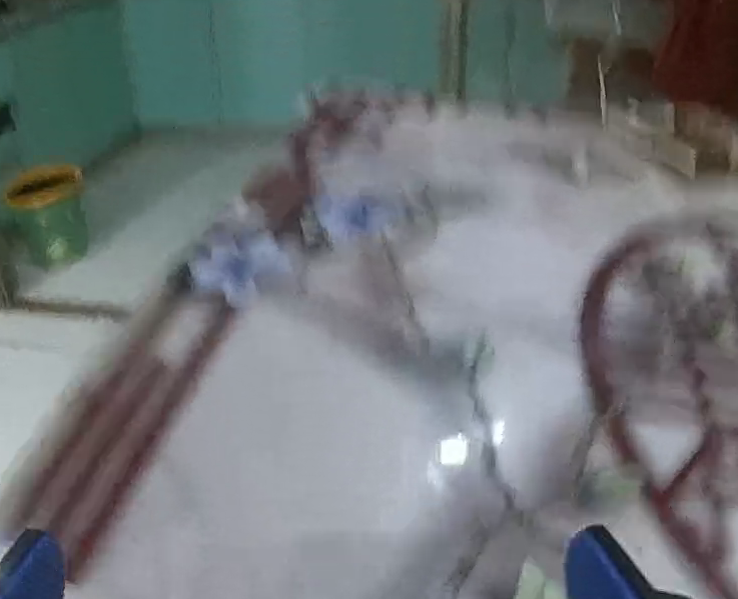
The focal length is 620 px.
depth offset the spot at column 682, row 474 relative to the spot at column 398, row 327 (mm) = -80
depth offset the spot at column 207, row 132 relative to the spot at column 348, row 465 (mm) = 2495
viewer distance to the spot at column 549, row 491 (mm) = 230
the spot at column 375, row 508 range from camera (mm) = 222
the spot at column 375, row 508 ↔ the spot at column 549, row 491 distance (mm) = 71
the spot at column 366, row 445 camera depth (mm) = 248
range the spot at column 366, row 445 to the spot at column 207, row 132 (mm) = 2728
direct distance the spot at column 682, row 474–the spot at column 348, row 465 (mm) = 146
